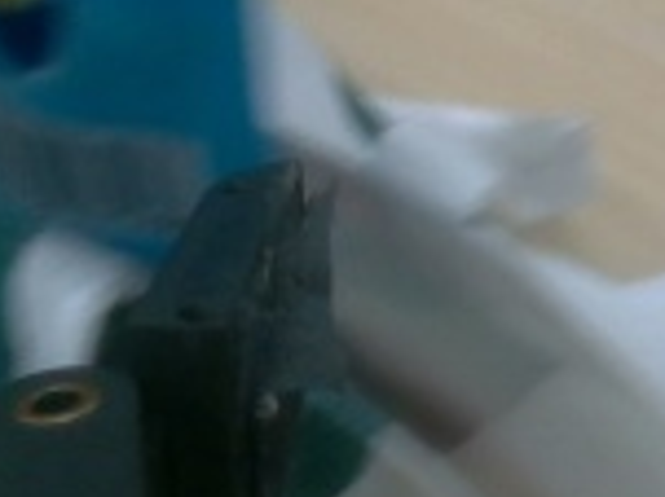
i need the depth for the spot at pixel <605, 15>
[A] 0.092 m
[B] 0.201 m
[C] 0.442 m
C
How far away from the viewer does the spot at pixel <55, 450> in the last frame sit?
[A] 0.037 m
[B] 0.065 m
B
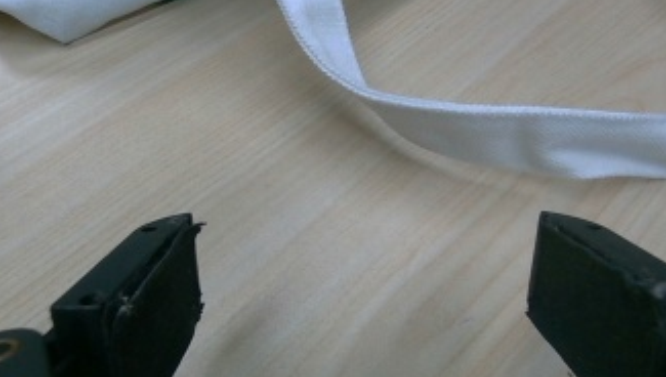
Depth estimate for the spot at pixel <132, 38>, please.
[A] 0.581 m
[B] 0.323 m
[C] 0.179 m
C
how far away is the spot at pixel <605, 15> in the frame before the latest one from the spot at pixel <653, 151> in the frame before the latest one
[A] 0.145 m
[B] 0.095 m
B
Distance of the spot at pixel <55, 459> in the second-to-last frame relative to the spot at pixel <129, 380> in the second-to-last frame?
0.009 m
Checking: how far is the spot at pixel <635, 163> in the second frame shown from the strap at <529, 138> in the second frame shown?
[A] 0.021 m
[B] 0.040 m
B
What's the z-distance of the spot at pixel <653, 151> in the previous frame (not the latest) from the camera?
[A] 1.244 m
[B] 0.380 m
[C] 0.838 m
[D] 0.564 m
B
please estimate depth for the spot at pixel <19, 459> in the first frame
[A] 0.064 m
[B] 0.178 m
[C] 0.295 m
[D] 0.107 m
A
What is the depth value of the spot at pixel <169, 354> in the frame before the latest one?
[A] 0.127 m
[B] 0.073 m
B
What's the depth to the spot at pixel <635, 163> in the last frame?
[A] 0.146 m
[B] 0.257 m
A
